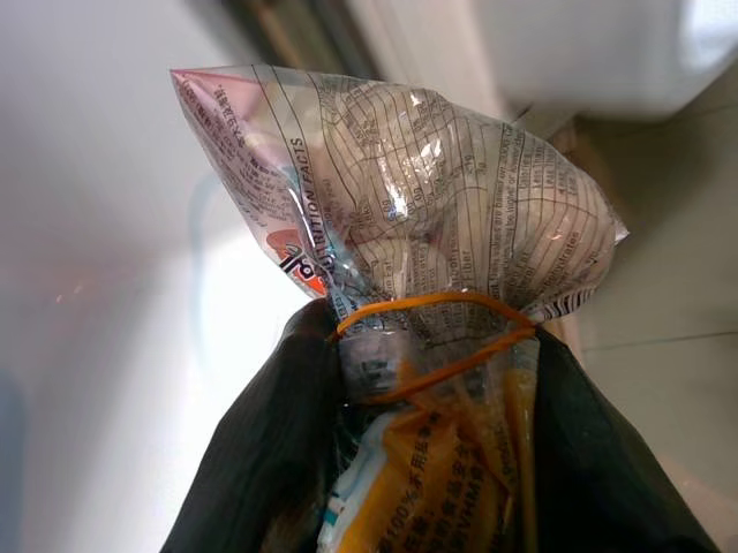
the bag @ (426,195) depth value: 7.2 cm
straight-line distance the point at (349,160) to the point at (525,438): 4.7 cm
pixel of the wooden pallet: Not in frame
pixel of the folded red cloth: No folded red cloth visible
